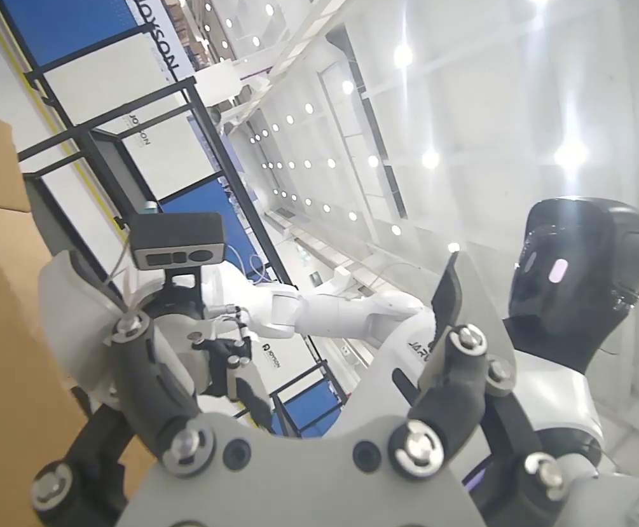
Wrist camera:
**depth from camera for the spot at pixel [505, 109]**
406.1 cm.

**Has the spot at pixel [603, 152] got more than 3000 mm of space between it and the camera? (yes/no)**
Yes.

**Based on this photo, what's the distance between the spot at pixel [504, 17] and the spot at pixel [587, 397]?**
478.7 cm.

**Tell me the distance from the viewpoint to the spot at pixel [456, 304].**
9.8 cm.

